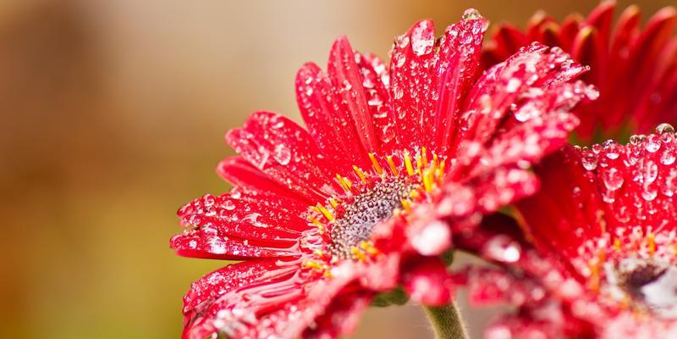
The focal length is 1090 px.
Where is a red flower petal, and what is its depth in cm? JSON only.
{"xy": [454, 79], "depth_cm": 15.5}
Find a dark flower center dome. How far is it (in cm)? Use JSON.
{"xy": [372, 202], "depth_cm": 17.5}
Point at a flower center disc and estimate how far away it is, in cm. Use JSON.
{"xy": [366, 214], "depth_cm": 17.4}
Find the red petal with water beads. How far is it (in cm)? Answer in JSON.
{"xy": [240, 226], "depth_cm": 16.5}
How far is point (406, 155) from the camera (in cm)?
17.0
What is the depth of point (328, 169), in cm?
17.6
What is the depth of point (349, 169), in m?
0.18
